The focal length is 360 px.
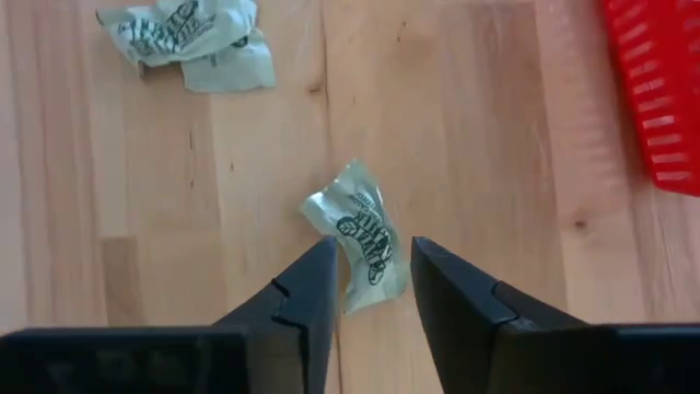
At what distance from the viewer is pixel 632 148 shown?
0.472 feet

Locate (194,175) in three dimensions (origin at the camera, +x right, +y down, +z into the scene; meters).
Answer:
(-0.057, -0.007, 0.131)

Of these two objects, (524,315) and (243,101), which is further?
(243,101)

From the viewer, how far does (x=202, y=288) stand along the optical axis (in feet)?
0.425

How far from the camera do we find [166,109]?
0.131m

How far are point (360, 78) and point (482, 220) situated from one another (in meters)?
0.073

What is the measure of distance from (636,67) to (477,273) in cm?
12.0

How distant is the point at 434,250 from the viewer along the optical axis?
0.098 metres

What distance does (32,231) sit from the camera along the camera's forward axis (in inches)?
4.95

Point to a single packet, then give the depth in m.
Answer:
[356,229], 0.130 m

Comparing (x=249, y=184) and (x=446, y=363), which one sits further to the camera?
(x=249, y=184)

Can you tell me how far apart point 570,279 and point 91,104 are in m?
0.194

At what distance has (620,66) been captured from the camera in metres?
0.144

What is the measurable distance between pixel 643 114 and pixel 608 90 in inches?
0.62

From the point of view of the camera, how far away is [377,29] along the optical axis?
0.138 meters

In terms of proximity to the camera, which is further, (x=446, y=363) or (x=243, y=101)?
(x=243, y=101)

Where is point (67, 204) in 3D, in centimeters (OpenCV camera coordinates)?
(-10.1, 0.3, 12.7)

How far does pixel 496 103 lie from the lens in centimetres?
14.0
